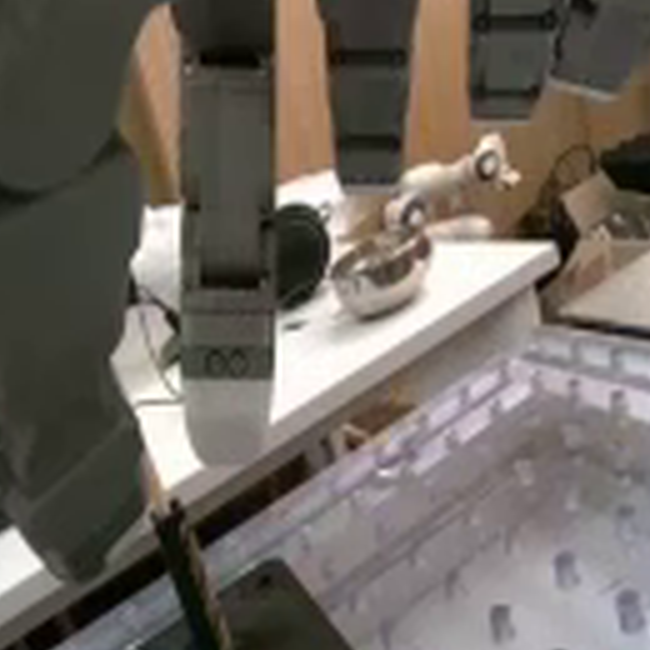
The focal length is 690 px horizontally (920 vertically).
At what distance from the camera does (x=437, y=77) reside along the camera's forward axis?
3004 millimetres

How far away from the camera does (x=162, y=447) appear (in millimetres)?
673

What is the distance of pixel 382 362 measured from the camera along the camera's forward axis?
0.654m

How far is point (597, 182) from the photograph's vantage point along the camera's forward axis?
2568 mm

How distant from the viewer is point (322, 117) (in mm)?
2712

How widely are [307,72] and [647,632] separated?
2.637 metres

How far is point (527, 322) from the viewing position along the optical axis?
70.9 centimetres

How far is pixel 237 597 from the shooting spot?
0.246 m

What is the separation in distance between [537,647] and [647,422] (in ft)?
0.334

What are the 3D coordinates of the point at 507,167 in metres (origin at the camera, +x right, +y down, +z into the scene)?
(0.752, -0.488, 2.855)

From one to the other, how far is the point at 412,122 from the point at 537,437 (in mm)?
2804

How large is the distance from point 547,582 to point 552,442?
73 mm

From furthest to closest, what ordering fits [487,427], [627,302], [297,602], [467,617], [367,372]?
1. [367,372]
2. [627,302]
3. [487,427]
4. [297,602]
5. [467,617]

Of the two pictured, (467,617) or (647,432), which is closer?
(467,617)

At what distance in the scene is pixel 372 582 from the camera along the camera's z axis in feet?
0.783

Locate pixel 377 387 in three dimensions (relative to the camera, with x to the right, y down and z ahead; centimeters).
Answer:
(5.0, 4.6, 65.6)

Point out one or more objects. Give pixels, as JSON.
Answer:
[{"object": "clear-walled tray", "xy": [377, 482]}]

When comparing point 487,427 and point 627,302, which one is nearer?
point 487,427
